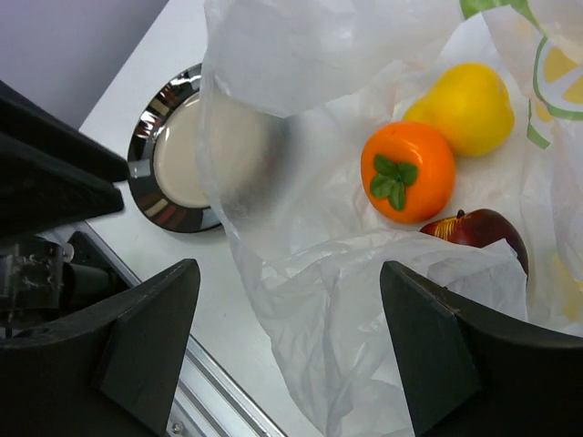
Q1. From where this photo was taken, how far away is the surface at (x=513, y=397)? Measure in cm. Format: JSON
A1. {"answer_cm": 6.1}

Q2. From where the camera stands, is the flimsy bag located at (x=301, y=300) or the surface at (x=493, y=98) closer? Format: JSON
A2. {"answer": "surface at (x=493, y=98)"}

Q3. Which is closest to the camera between the surface at (x=161, y=238) and the surface at (x=405, y=107)? Format: JSON
A3. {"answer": "surface at (x=405, y=107)"}

Q4. How far does the camera sit from the surface at (x=478, y=184)? Measure in cm. Format: JSON
A4. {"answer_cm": 31.0}

